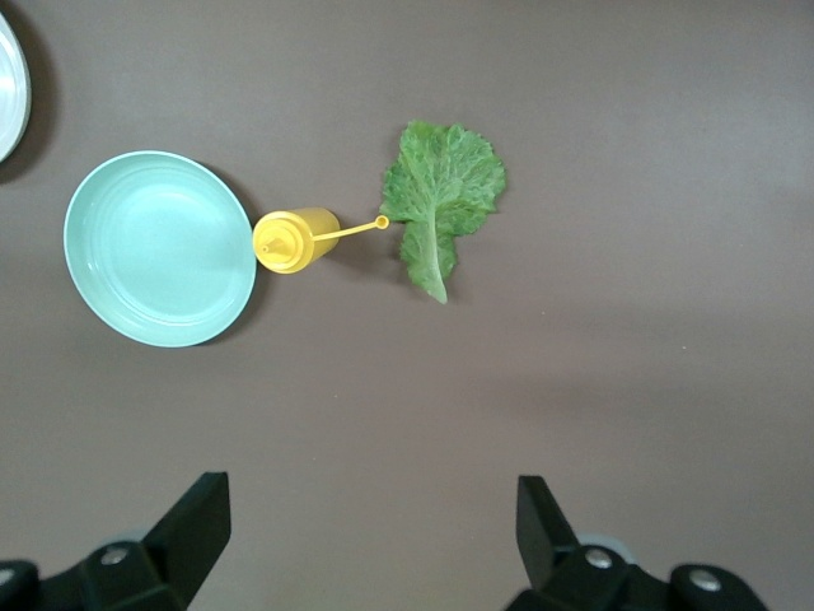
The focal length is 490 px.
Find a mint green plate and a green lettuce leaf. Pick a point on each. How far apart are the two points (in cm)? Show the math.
Mint green plate: pixel (162, 264), depth ≈ 51.6 cm
Green lettuce leaf: pixel (445, 181), depth ≈ 47.6 cm
Difference in the image plane ≈ 30.6 cm
Depth difference = 51.6 - 47.6 = 4.0 cm
Straight-line distance = √(difference in the image plane² + depth difference²) = √(30.6² + 4.0²) = 30.9 cm
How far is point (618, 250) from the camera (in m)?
0.502
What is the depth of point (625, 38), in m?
0.458
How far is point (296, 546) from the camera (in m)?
0.597
